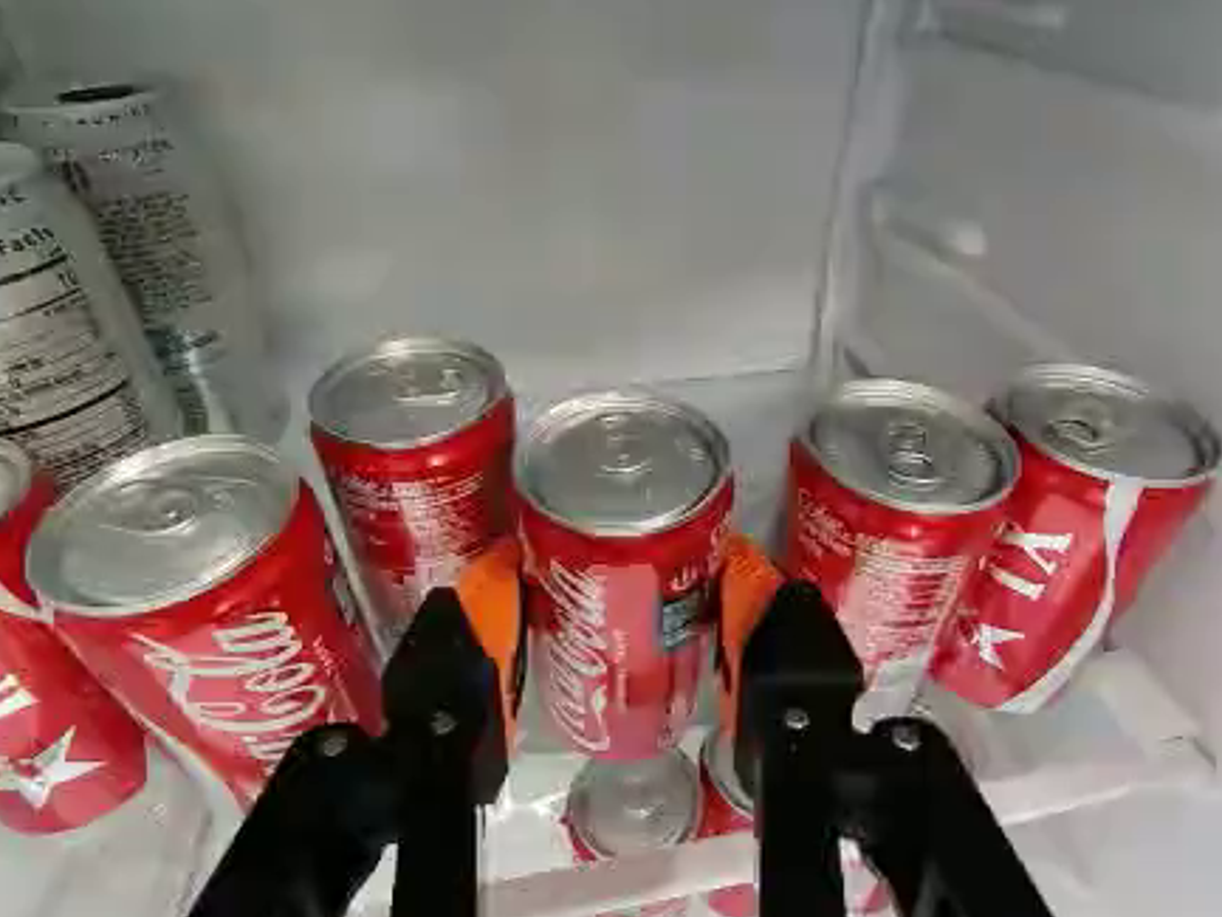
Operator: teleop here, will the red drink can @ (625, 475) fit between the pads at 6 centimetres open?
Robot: yes
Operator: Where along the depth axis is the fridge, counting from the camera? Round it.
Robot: roughly 33 centimetres
